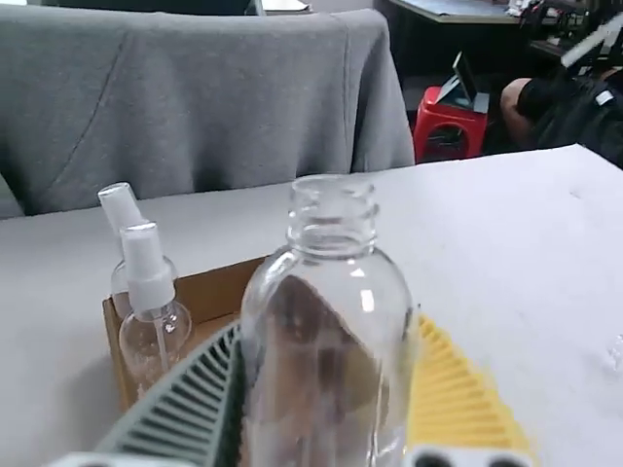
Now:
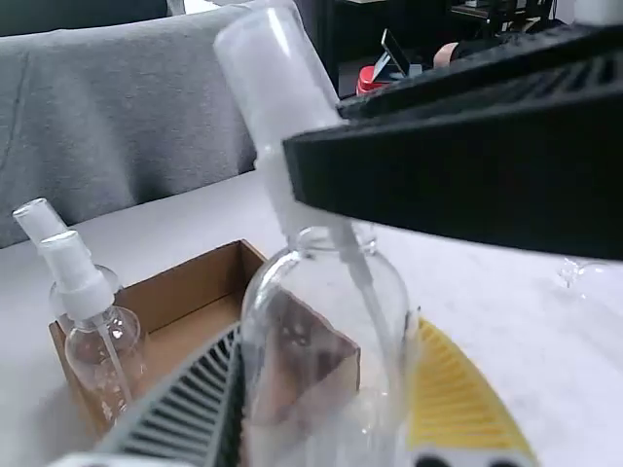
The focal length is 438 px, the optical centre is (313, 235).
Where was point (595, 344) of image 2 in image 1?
out of view
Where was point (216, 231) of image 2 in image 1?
[268, 231]
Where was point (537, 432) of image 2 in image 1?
out of view
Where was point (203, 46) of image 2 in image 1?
[291, 50]
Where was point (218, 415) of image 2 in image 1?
on the gripper
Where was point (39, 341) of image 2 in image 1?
[88, 309]
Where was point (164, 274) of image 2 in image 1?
[217, 269]
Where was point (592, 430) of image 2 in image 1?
out of view
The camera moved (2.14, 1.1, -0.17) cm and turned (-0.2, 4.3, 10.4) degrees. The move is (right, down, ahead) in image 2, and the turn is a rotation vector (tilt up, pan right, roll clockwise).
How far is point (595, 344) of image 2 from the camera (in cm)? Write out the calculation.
Match in image 1: out of view, so can't triangulate
Estimated depth ≈ 31.3 cm
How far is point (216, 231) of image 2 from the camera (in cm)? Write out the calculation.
Match in image 1: (268, 231)
Lens distortion: small
With the camera's turn undone = (268, 231) rotated by (0.2, -4.3, -10.4) degrees = (235, 241)
Shift in x = 235 - 216 = 19 px
Pixels from centre = 235 - 313 = -78 px
Depth = (focal length * move right - pixels from centre * move ahead) / shift = (438 * 2.14 - (-78) * (-0.17)) / 19 = (937.32 - 13.26) / 19 = 924.06 / 19 = 48.6 cm
